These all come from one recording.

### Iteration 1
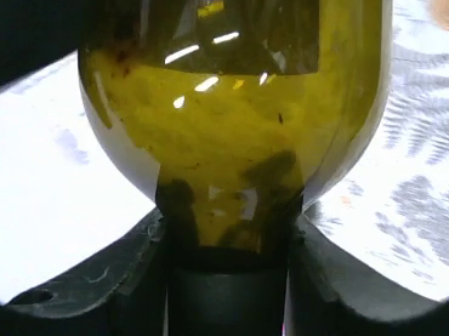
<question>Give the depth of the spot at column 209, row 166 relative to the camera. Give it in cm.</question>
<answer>9</answer>

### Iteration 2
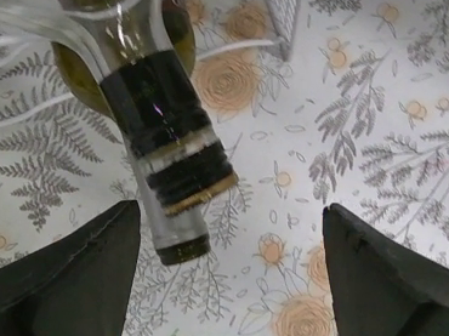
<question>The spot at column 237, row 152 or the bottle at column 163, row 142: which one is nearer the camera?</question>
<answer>bottle at column 163, row 142</answer>
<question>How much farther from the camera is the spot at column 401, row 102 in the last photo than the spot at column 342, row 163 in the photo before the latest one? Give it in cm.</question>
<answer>21</answer>
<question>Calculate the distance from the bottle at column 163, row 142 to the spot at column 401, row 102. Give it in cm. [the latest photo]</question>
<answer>22</answer>

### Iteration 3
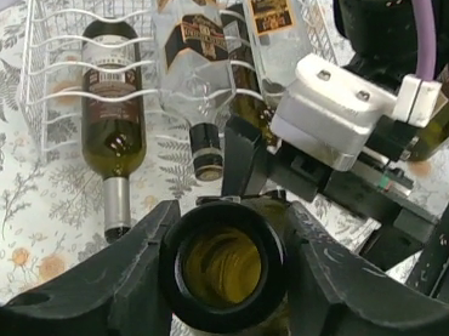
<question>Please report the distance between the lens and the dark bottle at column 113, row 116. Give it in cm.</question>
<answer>54</answer>
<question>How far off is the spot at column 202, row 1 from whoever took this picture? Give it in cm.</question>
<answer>52</answer>
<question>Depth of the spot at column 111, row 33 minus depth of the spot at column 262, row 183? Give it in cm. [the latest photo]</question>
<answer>26</answer>
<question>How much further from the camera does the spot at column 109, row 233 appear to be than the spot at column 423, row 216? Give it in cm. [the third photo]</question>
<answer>25</answer>

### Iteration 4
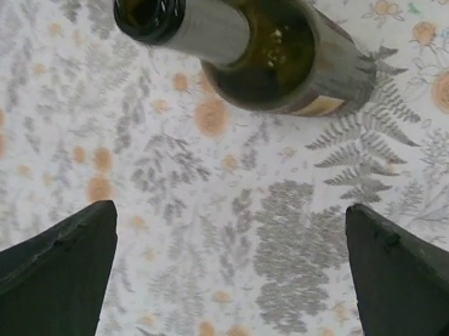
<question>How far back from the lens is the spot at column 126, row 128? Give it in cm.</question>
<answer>56</answer>
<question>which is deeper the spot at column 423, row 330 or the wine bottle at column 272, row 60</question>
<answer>wine bottle at column 272, row 60</answer>
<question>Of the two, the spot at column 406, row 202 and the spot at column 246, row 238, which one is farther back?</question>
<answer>spot at column 246, row 238</answer>
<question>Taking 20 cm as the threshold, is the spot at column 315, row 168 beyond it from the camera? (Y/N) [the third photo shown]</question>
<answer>Y</answer>
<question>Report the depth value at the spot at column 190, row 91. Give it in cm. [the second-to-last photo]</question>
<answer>47</answer>
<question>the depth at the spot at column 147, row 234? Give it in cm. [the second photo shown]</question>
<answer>32</answer>
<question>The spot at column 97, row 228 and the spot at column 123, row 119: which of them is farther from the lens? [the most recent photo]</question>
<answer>spot at column 123, row 119</answer>
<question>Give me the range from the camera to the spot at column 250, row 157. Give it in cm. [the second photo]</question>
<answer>32</answer>
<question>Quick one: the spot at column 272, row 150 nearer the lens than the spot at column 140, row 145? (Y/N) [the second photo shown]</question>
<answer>N</answer>
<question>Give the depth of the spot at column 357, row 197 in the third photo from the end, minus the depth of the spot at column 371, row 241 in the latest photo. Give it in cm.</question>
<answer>19</answer>
